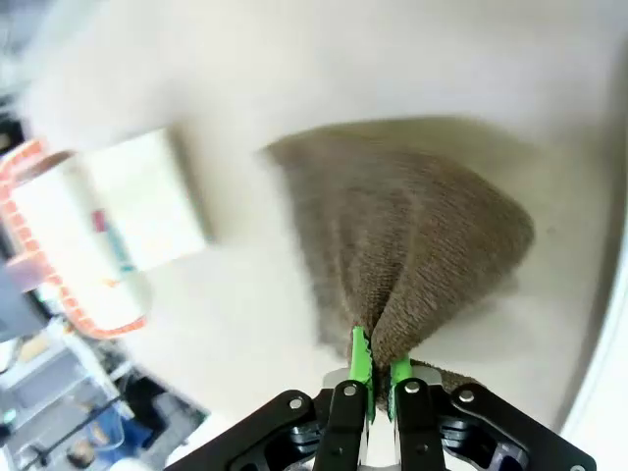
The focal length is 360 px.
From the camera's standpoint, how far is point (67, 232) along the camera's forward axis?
0.157m

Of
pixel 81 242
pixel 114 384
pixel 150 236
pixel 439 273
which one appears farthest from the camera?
pixel 114 384

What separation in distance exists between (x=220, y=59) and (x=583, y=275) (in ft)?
0.781

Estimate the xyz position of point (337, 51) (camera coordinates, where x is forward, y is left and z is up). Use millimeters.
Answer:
(158, -14, 96)

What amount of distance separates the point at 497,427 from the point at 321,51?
0.573 ft

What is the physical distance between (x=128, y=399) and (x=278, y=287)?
2270 mm

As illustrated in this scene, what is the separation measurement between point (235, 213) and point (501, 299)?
188 millimetres

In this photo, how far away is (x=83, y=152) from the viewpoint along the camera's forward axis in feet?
1.215

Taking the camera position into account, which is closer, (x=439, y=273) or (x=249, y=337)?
(x=439, y=273)

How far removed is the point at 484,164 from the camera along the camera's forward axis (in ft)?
0.479

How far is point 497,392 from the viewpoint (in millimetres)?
199

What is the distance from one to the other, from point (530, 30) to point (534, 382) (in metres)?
0.194

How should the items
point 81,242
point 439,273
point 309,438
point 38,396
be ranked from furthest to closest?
point 38,396 → point 81,242 → point 439,273 → point 309,438

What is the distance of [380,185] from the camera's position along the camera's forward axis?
0.515 ft

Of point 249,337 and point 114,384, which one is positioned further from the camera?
point 114,384

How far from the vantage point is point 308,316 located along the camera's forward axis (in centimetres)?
26.9

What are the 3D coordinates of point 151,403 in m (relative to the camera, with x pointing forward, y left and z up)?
(2.250, 1.132, -1.137)

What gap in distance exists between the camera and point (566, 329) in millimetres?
155

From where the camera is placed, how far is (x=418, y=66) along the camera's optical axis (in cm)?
14.2

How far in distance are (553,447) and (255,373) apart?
1.119ft

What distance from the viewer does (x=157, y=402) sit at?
232.7cm

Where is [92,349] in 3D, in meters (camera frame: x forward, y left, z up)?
(1.740, 1.237, -0.593)
